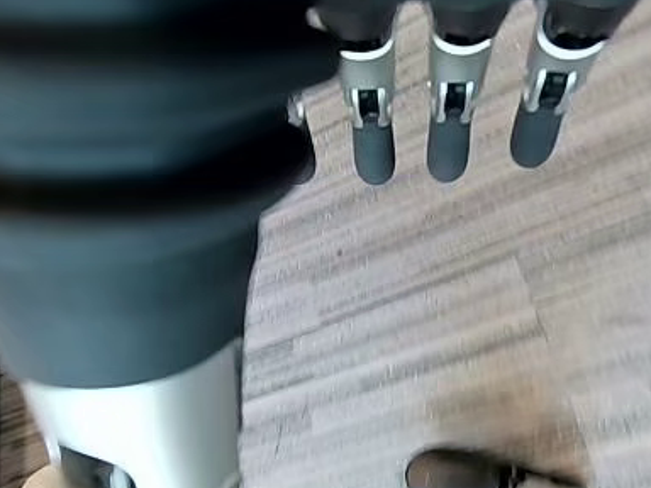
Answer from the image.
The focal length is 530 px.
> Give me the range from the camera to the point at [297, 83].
2.6 inches or so.
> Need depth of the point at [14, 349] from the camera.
It's about 3.1 inches away.
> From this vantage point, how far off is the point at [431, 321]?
Looks like 26.3 inches.
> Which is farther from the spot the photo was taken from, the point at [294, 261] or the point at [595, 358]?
It's the point at [294, 261].
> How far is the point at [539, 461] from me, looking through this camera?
It's about 22.7 inches away.
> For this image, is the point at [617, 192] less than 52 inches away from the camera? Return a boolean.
true
